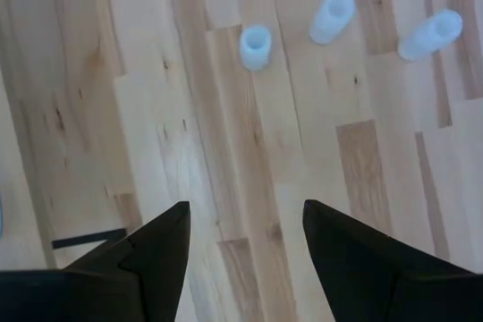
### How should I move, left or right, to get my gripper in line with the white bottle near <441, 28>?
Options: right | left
right

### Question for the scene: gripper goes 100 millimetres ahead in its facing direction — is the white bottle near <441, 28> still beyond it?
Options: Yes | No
Yes

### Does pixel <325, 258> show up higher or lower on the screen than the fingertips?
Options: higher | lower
lower

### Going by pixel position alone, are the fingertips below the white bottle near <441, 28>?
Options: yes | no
yes

